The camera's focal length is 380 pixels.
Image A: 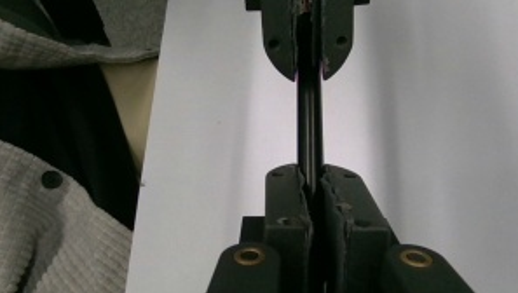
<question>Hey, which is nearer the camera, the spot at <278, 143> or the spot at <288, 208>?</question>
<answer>It's the spot at <288, 208>.</answer>
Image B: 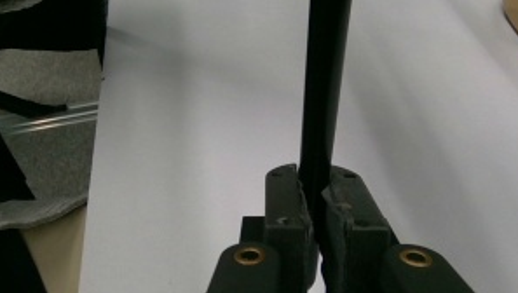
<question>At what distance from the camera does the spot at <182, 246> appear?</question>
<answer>Estimated at 188 millimeters.</answer>
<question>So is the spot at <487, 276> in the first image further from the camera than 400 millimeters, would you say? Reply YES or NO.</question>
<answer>NO</answer>
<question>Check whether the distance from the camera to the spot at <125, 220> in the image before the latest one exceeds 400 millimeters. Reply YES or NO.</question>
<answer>NO</answer>
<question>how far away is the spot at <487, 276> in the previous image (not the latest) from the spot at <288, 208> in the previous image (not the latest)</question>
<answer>Estimated: 143 millimeters.</answer>
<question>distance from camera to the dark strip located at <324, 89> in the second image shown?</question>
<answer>Looks like 81 millimeters.</answer>
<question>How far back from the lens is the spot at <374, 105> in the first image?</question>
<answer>The depth is 217 millimeters.</answer>
